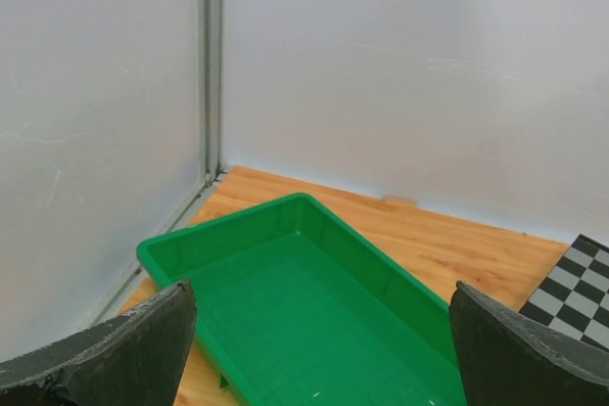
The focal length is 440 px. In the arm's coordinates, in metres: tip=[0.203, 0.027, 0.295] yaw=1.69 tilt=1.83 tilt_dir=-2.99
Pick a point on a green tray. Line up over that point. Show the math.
Green tray: at (323, 330)
Going straight down, the gripper lands: below the image
Offset right in the image: about 0.039 m
Offset up in the image: about 0.239 m
Image right, in the arm's axes = (cos(yaw), sin(yaw)) = (cos(1.69), sin(1.69)) = (-0.119, 0.993)
Image up, in the arm's axes = (-sin(yaw), cos(yaw)) = (-0.993, -0.119)
Move = offset right * image right + offset up * image up = 0.039 * (-0.119, 0.993) + 0.239 * (-0.993, -0.119) = (-0.242, 0.010) m
Goal = tip + move = (0.203, 0.027) + (-0.242, 0.010) = (-0.039, 0.037) m
Length of the move = sqrt((-0.242)^2 + 0.010^2) = 0.242 m
Lined up before the move (within 0.02 m)? 0.242 >= 0.02, so no
